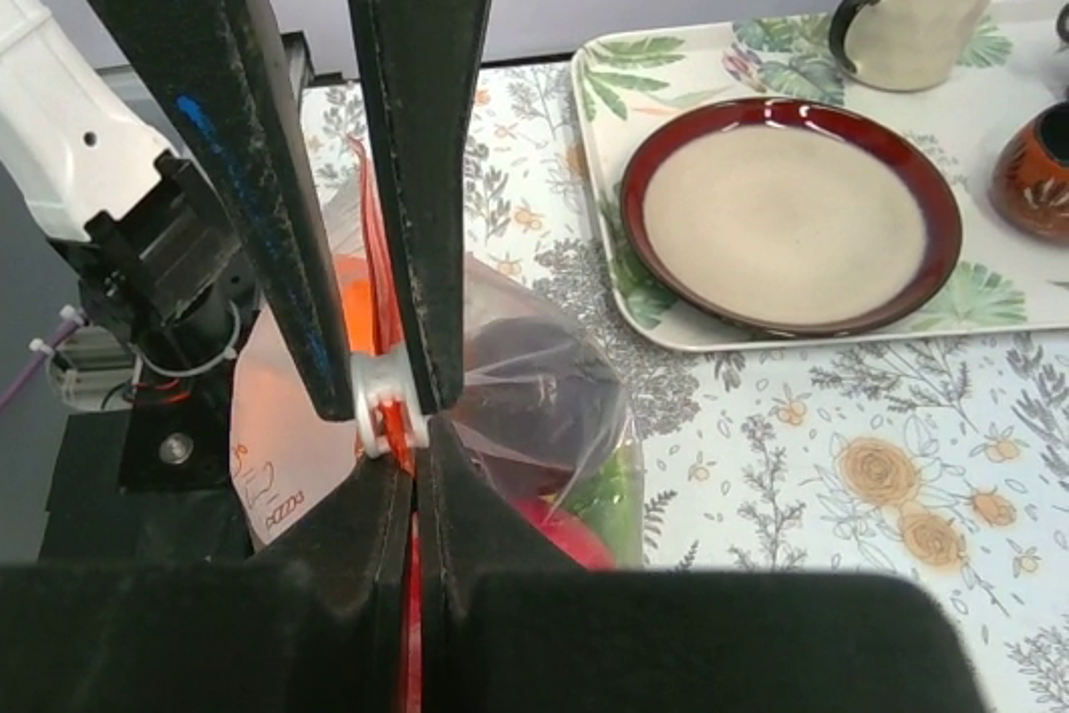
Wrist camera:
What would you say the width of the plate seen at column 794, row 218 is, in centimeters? About 20.2 centimeters, judging by the image.
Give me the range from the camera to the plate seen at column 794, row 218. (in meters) Roughly 0.506 meters from the viewpoint.
